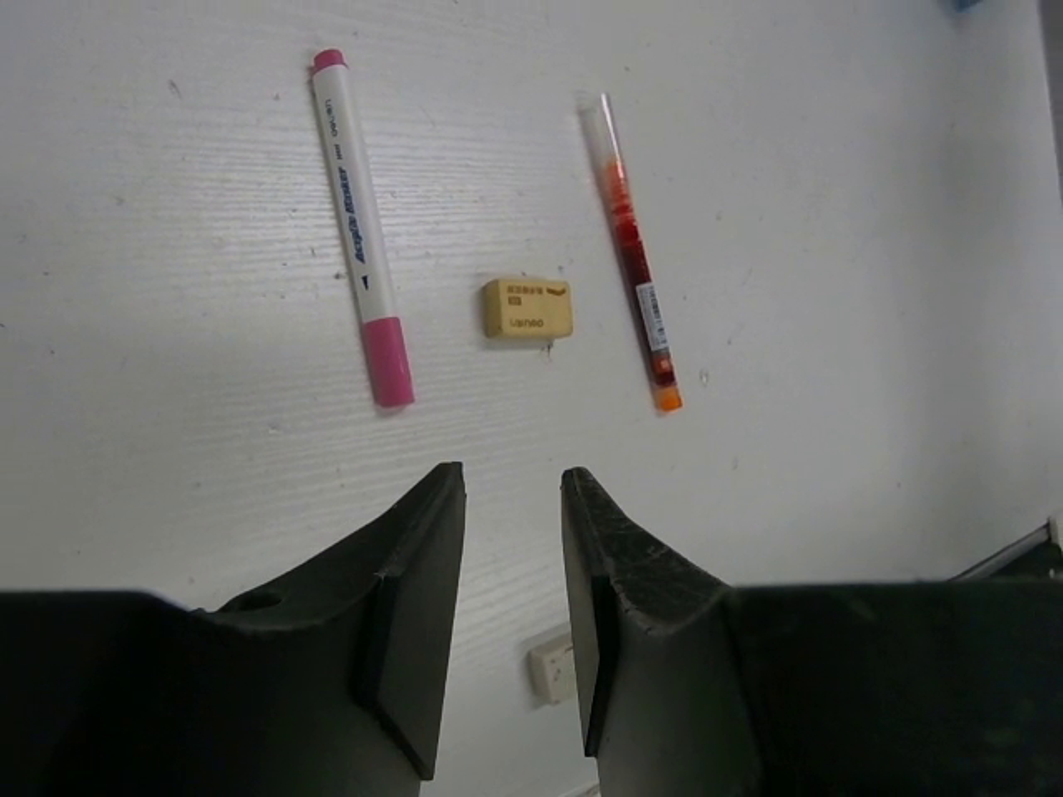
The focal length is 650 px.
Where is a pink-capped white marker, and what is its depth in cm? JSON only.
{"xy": [362, 274], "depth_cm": 22.0}
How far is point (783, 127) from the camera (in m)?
0.36
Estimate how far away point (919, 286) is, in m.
0.42
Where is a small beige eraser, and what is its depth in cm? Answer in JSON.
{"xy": [553, 664], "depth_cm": 25.0}
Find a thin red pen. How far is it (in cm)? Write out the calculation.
Position in the image: (633, 249)
Opposite edges: (592, 102), (669, 412)
Size in pixels = √((669 − 592)² + (412 − 102)²) = 319 px
Actual size ≈ 14.2 cm
Distance = focal length × actual size / size in pixels = 650 × 14.2 / 319 = 28.9 cm
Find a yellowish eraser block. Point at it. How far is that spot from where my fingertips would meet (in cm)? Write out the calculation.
Where the fingertips would meet: pixel (510, 478), depth ≈ 14.9 cm
Yellowish eraser block: pixel (529, 309), depth ≈ 24.8 cm
Ahead = object depth − fingertip depth = 24.8 − 14.9 = 9.9 cm
Right of the fingertips ≈ 0.3 cm
Down from the fingertips ≈ -5.4 cm
Distance = √(ahead² + right² + down²) = √(9.9² + 0.3² + (-5.4)²) = 11.3 cm
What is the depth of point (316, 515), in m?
0.21
